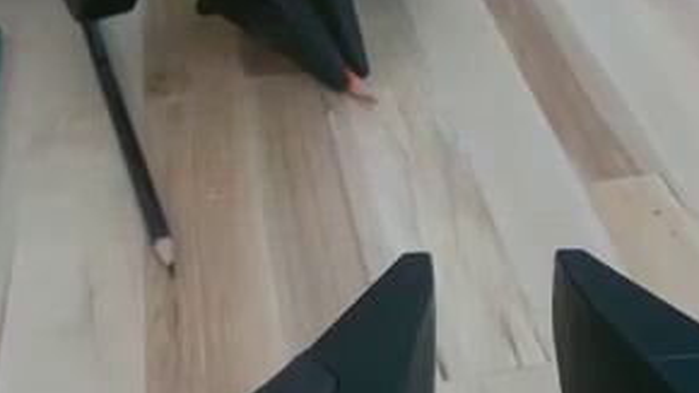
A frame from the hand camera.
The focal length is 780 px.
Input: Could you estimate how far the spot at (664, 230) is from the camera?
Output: Approx. 12.3 inches
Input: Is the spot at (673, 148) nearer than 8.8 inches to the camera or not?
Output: Nope
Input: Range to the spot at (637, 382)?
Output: Approx. 2.9 inches
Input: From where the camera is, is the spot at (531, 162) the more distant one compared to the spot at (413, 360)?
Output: Yep
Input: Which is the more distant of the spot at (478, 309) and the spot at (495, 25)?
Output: The spot at (495, 25)
